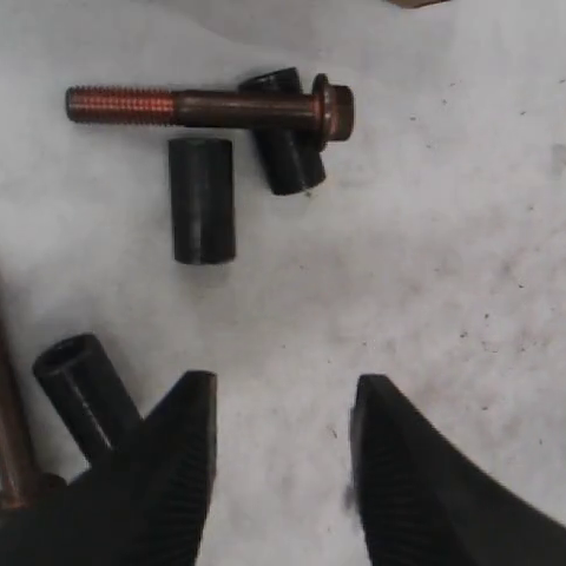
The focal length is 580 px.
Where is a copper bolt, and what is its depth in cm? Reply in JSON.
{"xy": [211, 106], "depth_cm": 15.5}
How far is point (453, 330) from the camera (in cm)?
23.2
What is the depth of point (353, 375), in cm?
21.2
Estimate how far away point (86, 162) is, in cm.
15.7
